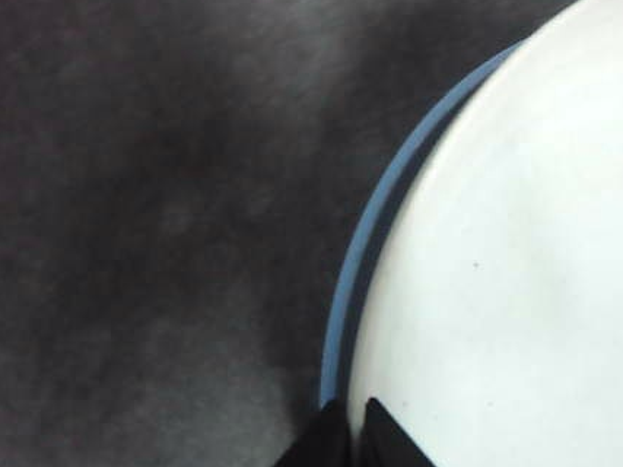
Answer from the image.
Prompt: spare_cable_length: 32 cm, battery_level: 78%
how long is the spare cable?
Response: The spare cable is 32 cm long.

Prompt: Find the distance between the blue plate at pixel x=342, y=333 and the camera. Tell me briefly.
Response: That's 0.133 metres.

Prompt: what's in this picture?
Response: A round white dish-like object with a blue rim showing beneath its edge, on a dark surface, with black gripper tips at the bottom of the frame.

Prompt: In terms of distance to the camera, which is greater: the spot at pixel x=394, y=396 or the spot at pixel x=337, y=83? Tell me briefly.
Response: My answer is the spot at pixel x=337, y=83.

Prompt: For this image, determine the depth of the spot at pixel x=471, y=383. Tell me briefly.
Response: Its depth is about 0.141 metres.

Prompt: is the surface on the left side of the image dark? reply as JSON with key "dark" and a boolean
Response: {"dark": true}

